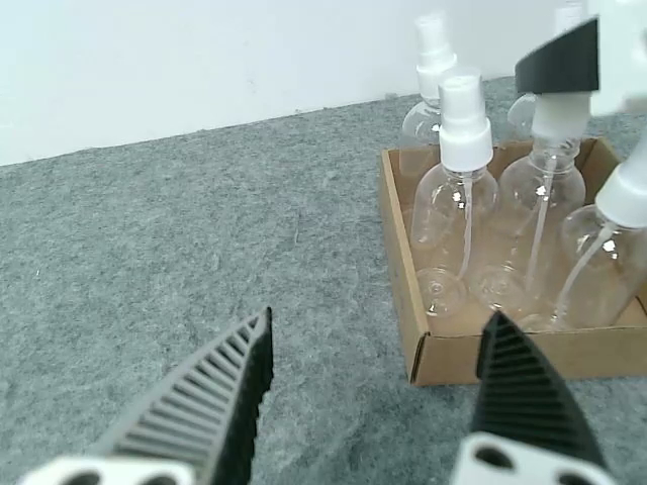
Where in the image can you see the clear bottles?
(460, 202)

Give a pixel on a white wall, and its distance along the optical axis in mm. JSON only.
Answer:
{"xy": [153, 61], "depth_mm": 503}

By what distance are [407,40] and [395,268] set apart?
1.123 feet

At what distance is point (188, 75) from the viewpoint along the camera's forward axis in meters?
0.521

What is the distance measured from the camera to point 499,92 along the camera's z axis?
544 millimetres

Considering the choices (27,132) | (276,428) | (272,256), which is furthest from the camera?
(27,132)

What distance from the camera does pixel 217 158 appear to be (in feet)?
1.607

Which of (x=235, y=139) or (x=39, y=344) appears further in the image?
(x=235, y=139)

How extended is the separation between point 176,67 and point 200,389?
497 mm

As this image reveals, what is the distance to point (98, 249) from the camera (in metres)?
0.406

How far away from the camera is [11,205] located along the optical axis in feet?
1.514

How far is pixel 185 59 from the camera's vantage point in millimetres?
508

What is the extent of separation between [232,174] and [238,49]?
15.3 centimetres

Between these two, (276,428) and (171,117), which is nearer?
(276,428)

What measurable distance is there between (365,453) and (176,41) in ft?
1.474

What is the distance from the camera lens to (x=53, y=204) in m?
0.456

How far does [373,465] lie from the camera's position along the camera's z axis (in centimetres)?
25.9

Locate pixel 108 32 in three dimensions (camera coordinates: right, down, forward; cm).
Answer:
(-22.3, -22.2, 47.5)

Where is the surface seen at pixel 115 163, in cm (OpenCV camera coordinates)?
(-22.5, -9.0, 49.8)
